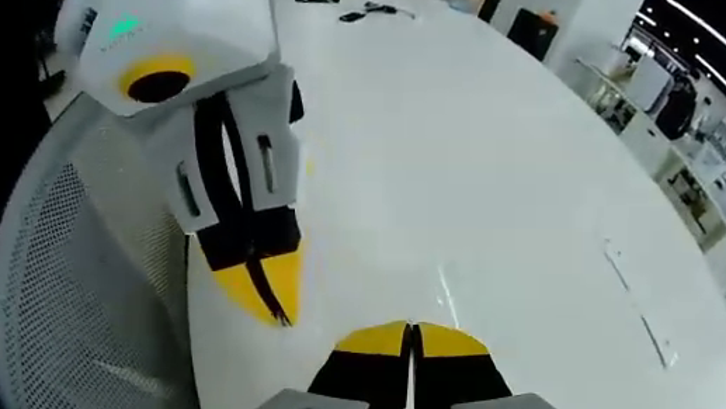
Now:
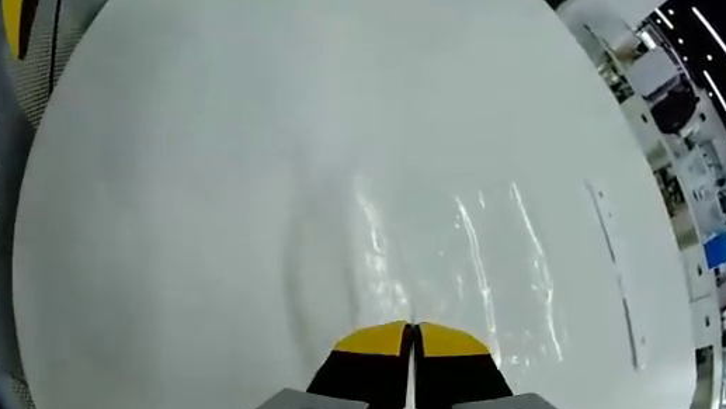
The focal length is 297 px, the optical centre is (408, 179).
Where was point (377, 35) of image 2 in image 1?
[414, 174]
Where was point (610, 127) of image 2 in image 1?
[611, 163]
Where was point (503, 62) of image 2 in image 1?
[509, 156]
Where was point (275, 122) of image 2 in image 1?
[372, 265]
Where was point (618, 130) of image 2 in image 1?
[620, 162]
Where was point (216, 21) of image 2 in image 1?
[300, 190]
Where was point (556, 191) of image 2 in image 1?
[567, 253]
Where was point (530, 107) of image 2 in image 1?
[537, 189]
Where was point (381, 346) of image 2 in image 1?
on the gripper
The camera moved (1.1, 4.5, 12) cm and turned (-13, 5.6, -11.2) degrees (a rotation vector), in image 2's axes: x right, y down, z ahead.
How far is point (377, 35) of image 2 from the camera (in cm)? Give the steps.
Match in image 1: (414, 174)
Lens distortion: too large to triangulate
Depth by eye ≈ 27.1 cm
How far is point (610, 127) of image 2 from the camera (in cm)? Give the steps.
Match in image 1: (611, 163)
Lens distortion: too large to triangulate
Depth by eye ≈ 59.8 cm
